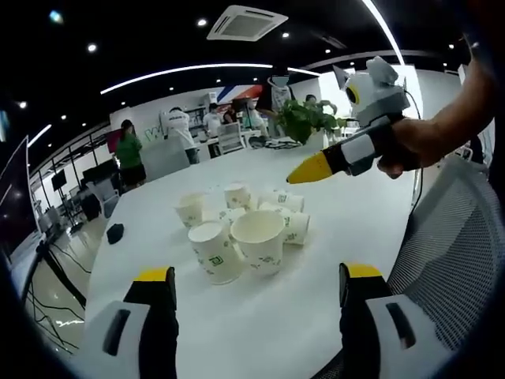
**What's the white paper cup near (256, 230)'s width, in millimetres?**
57 millimetres.

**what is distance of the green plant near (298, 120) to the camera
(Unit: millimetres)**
762 millimetres.

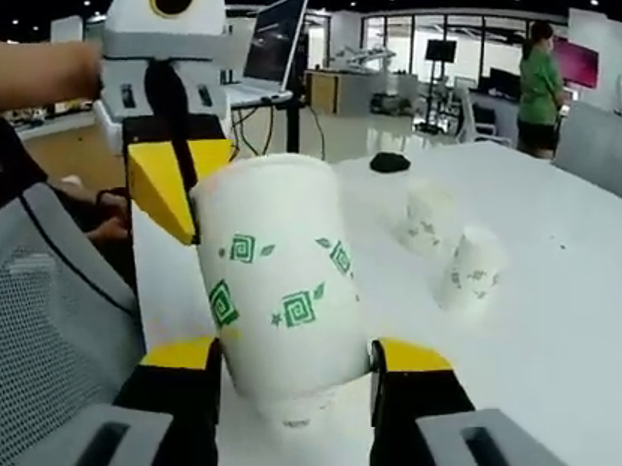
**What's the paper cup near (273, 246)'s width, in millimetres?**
53 millimetres.

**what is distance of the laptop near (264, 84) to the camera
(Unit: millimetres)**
742 millimetres.

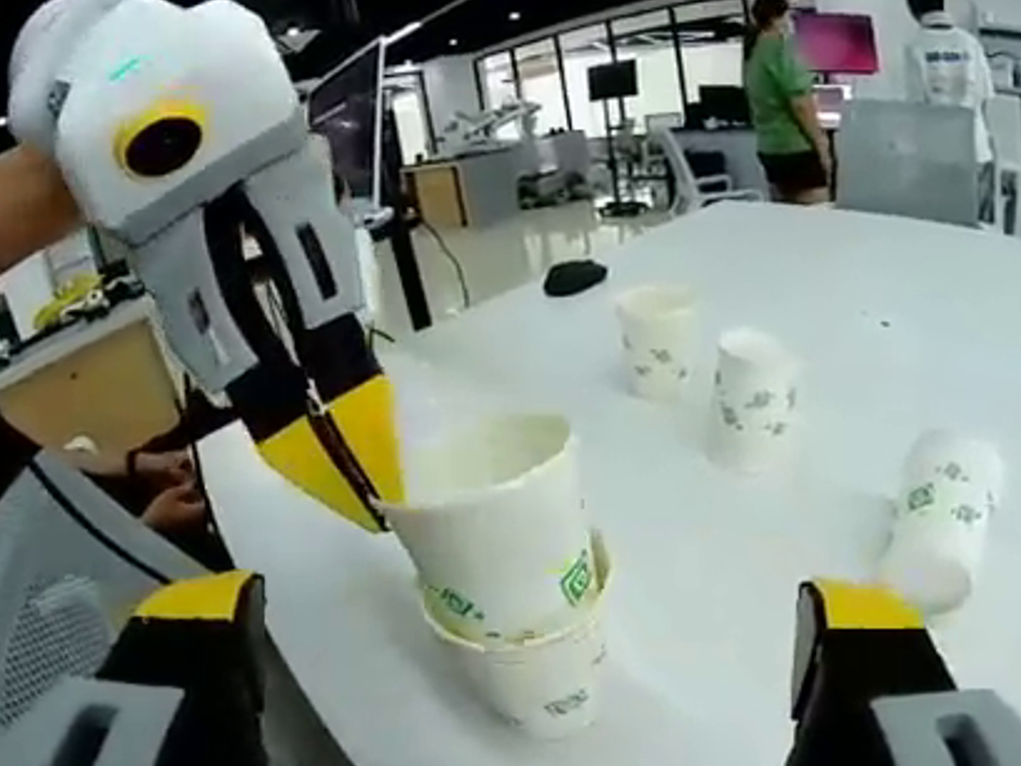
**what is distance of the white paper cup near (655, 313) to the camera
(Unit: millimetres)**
424 millimetres.

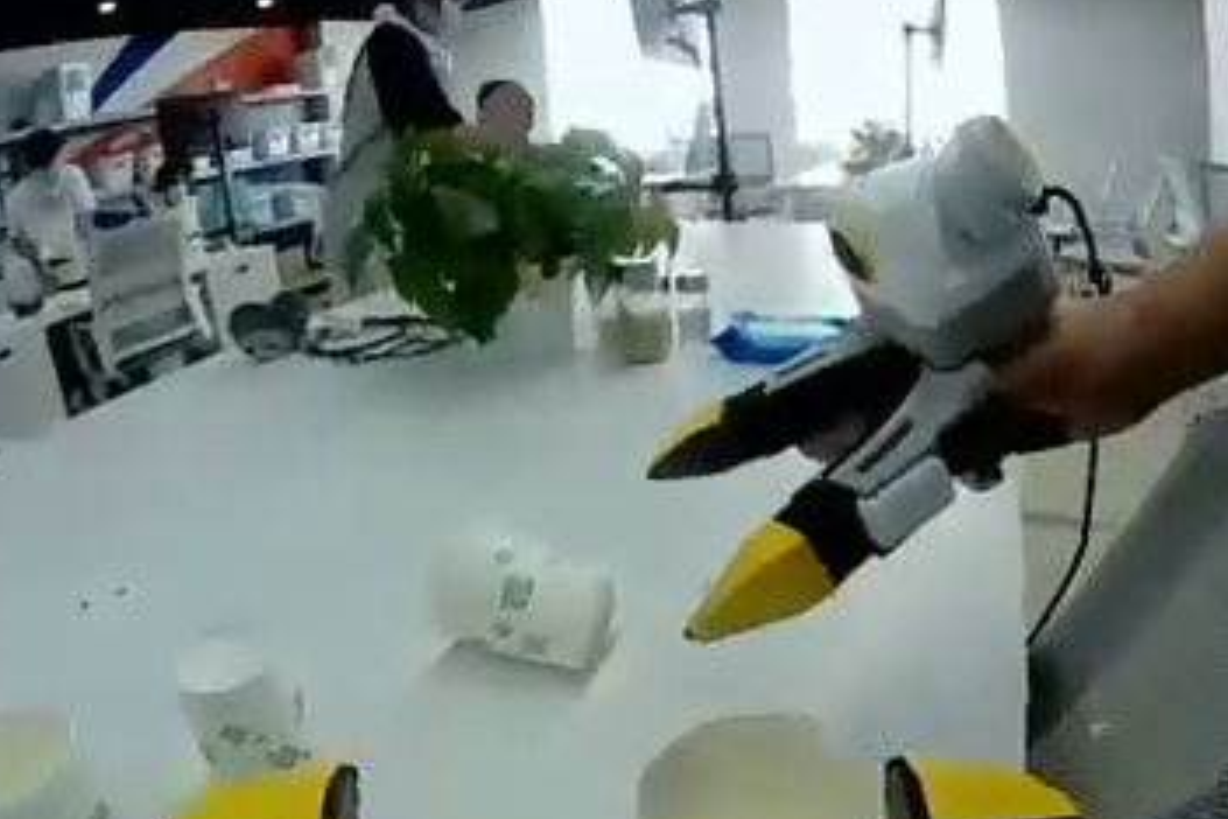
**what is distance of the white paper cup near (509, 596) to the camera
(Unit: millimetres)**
375 millimetres.

